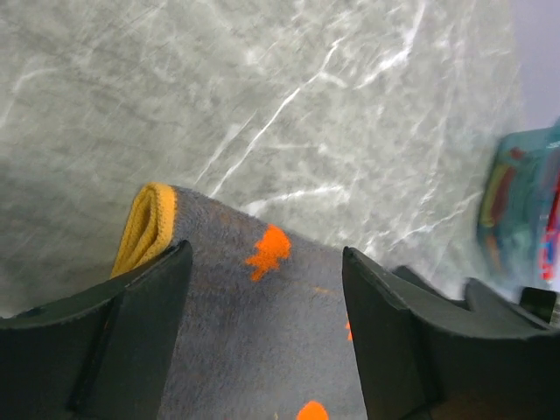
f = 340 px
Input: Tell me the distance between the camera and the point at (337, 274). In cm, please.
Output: 23.5
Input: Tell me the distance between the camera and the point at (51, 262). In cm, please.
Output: 12.0
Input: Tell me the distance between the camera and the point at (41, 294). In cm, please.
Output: 12.0
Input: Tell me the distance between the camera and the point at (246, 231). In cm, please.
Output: 16.8
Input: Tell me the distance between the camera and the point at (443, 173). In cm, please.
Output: 37.8
